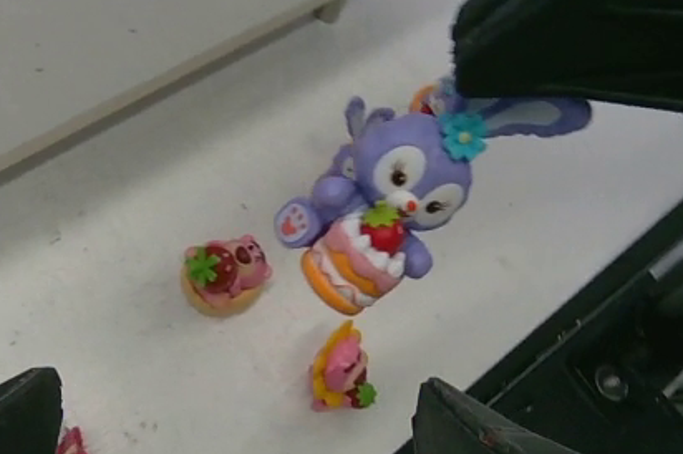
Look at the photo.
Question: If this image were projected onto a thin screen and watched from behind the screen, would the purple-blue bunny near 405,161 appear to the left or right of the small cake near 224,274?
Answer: left

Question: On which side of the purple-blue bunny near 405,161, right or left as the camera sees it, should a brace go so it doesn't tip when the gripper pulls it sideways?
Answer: left

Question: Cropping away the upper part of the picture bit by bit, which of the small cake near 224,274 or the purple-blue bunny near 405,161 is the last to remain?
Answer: the small cake

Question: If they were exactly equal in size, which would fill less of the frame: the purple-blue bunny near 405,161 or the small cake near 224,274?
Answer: the small cake

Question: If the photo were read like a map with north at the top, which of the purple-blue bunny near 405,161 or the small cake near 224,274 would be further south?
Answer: the small cake

